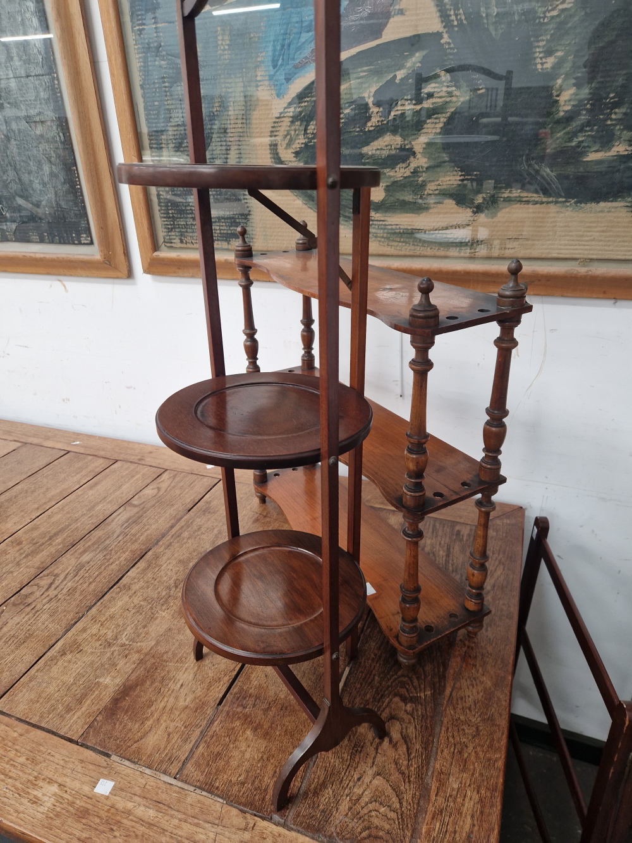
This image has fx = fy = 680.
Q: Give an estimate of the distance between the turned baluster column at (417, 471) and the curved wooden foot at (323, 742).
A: As the crow flies, the turned baluster column at (417, 471) to the curved wooden foot at (323, 742) is 34.9 cm.
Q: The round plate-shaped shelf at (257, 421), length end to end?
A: The physical length of the round plate-shaped shelf at (257, 421) comes to roughly 25.6 cm.
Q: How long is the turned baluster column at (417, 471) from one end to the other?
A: Measured along its longest side, the turned baluster column at (417, 471) is about 48.8 cm.
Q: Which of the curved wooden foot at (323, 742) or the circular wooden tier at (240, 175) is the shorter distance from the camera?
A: The nearer to the camera, of the curved wooden foot at (323, 742) and the circular wooden tier at (240, 175), is the circular wooden tier.
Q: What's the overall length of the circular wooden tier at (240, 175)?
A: The length of the circular wooden tier at (240, 175) is about 24.0 cm.
